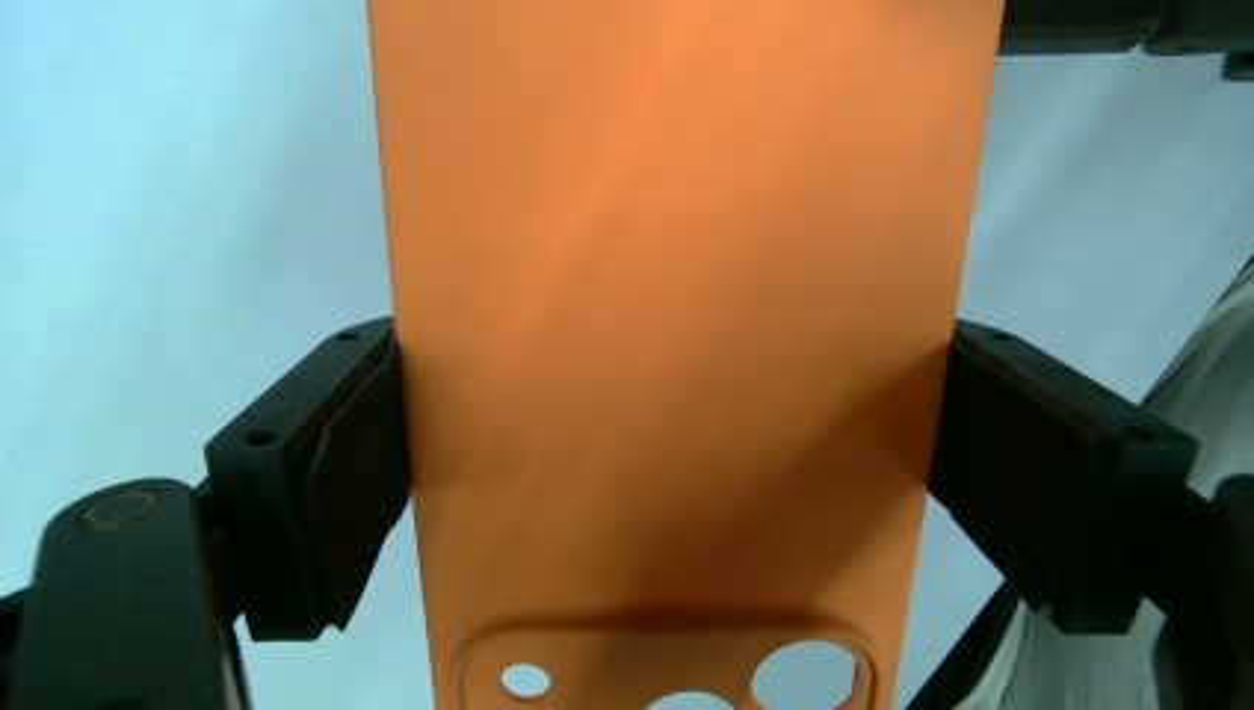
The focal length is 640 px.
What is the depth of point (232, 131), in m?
0.196
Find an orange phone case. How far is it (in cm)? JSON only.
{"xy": [681, 167], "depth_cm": 7.5}
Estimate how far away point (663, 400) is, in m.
0.083
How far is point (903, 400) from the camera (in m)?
0.084
